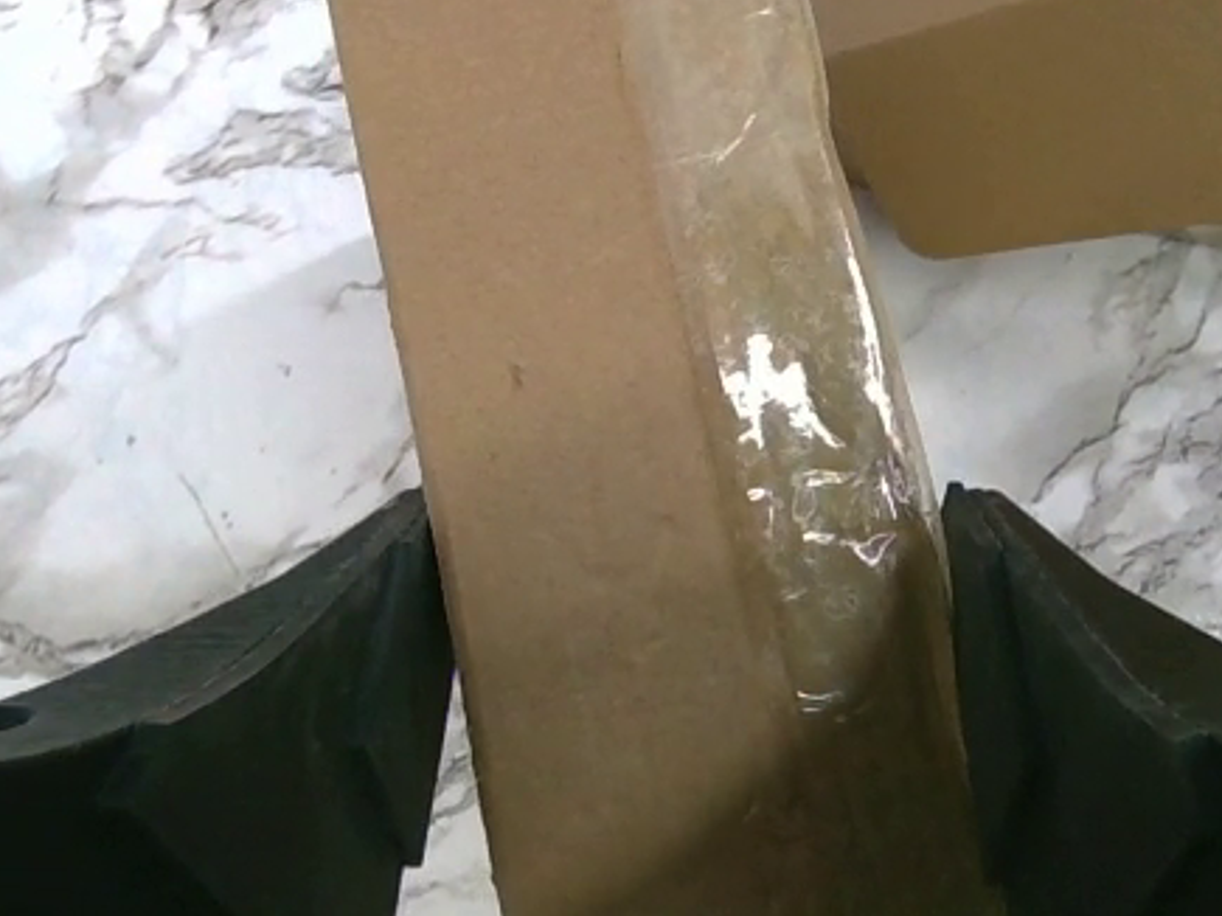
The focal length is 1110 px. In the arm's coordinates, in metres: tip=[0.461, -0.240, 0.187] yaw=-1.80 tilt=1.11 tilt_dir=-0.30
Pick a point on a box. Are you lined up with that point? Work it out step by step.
Box: at (681, 498)
Going straight down, the gripper lands at: (706, 518)
Error right in the image ~ -0.005 m
Error up in the image ~ 0.000 m
Image right, in the arm's axes = (cos(yaw), sin(yaw)) = (cos(-1.80), sin(-1.80)) = (-0.227, -0.974)
Image up, in the arm's axes = (-sin(yaw), cos(yaw)) = (0.974, -0.227)
Move = error right * image right + error up * image up = -0.005 * (-0.227, -0.974) + 0.000 * (0.974, -0.227) = (0.001, 0.005) m
New position = tip + move = (0.461, -0.240) + (0.001, 0.005) = (0.462, -0.235) m
Distance to move = sqrt(0.001**2 + 0.005**2) = 0.005 m
Lined up (within 0.02 m)? 0.005 < 0.02, so yes
